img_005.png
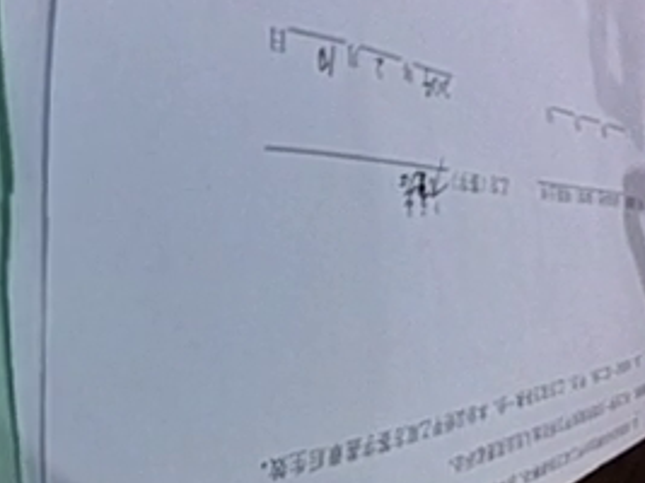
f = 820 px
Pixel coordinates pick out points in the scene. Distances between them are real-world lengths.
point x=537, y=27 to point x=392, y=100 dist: 59 mm
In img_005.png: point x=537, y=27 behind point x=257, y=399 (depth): 63 mm
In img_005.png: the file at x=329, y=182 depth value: 117 mm
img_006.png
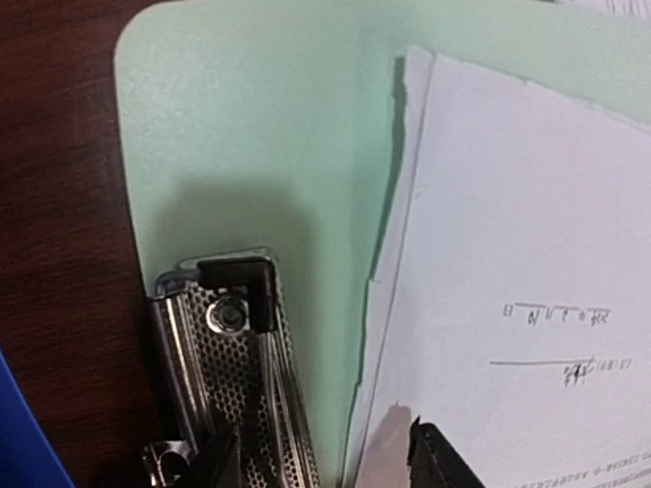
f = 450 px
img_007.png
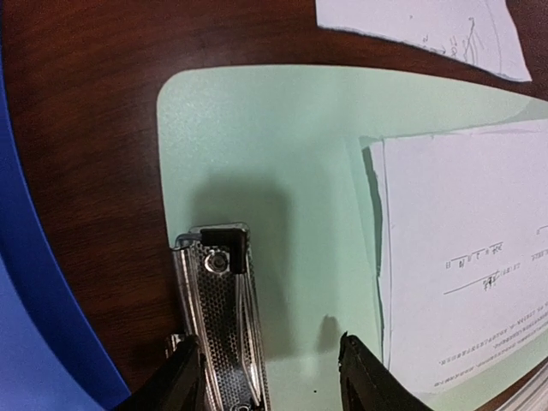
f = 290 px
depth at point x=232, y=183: 108 mm
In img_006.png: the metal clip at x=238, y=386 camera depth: 95 mm
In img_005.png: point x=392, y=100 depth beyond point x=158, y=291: 34 mm
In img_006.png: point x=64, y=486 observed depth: 94 mm
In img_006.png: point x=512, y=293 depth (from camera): 117 mm
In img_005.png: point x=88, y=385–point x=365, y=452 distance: 52 mm
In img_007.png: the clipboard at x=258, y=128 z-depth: 108 mm
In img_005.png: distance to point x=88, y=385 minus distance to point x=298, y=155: -25 mm
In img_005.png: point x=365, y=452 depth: 124 mm
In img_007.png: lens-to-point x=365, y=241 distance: 117 mm
